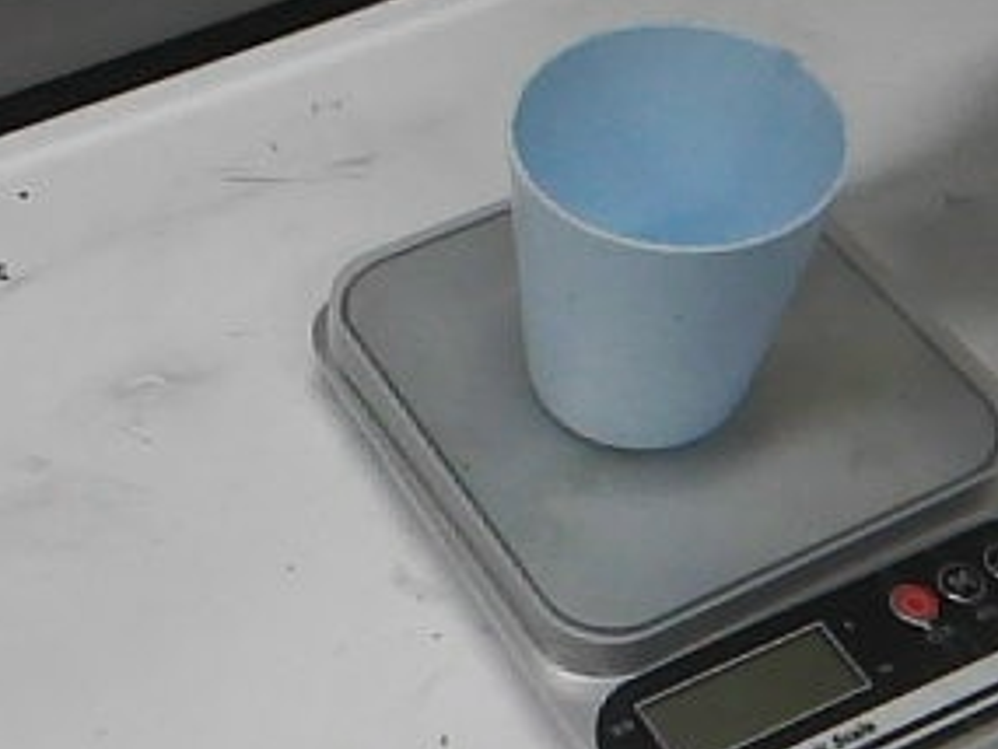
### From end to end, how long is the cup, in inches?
4 in

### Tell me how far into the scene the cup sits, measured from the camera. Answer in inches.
17 in

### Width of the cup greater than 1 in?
Yes

